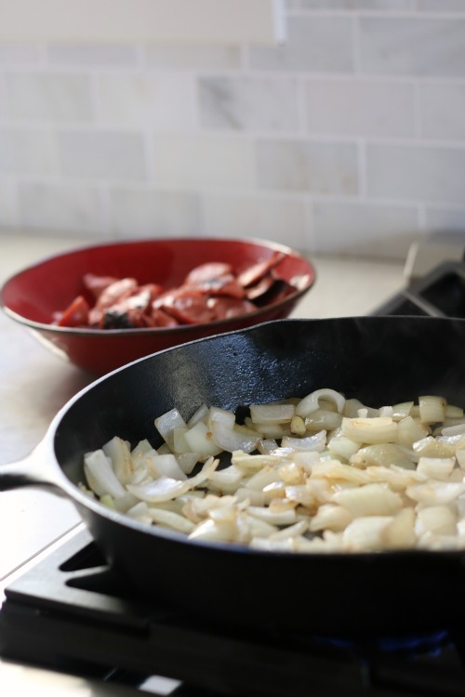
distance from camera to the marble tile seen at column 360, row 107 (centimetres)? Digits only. 202
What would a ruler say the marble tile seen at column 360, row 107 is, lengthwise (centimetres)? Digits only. 14
